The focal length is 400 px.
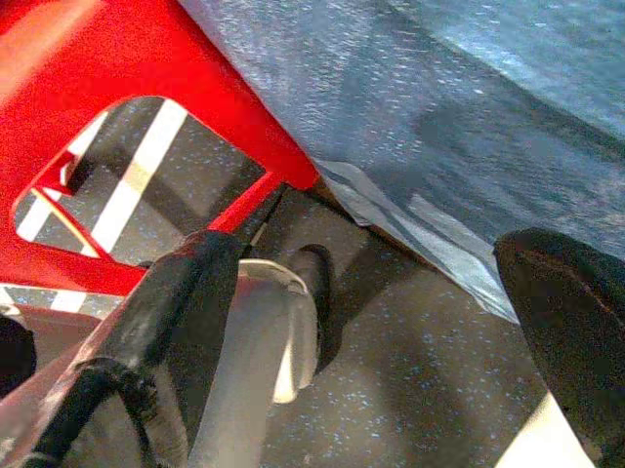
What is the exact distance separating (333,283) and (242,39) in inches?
18.22

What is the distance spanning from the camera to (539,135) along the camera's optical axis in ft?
0.400

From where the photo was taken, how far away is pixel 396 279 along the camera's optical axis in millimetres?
598

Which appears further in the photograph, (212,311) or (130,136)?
(130,136)

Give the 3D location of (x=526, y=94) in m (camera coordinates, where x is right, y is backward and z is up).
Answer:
(0.059, -0.109, 0.037)

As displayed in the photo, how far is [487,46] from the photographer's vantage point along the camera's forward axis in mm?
102

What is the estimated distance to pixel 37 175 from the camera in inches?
11.02

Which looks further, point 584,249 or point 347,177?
point 347,177

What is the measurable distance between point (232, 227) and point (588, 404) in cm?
50.8

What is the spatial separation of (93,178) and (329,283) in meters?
0.470

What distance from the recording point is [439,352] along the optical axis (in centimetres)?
58.5

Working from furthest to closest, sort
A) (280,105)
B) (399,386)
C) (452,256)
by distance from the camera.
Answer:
(399,386), (452,256), (280,105)

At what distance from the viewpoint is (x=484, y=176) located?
0.165 metres

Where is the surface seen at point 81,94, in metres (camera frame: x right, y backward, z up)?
(-0.157, -0.261, 0.090)

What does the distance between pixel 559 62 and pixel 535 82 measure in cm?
1.0

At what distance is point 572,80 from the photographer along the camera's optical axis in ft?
0.315

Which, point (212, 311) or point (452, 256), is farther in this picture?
point (452, 256)

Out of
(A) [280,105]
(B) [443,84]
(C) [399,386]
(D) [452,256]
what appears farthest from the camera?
(C) [399,386]

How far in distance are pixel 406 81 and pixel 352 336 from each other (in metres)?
0.518

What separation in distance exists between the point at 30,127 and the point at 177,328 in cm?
26.3

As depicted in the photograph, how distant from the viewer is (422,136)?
168mm

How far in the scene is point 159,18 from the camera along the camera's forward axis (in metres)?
0.263

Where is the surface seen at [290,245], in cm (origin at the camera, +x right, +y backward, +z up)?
(-4.0, -63.3, -2.7)
